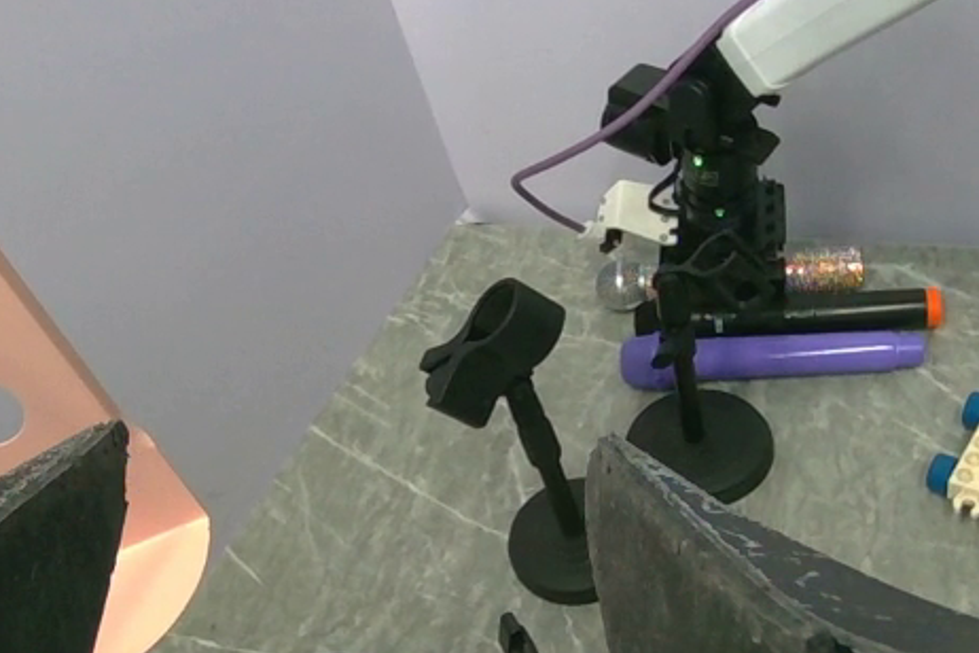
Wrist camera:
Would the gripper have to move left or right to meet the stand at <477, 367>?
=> Right
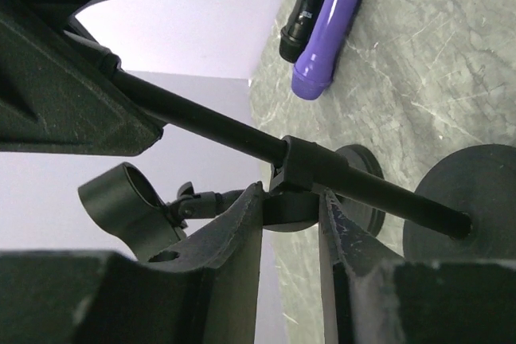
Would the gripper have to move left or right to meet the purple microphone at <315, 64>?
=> Right
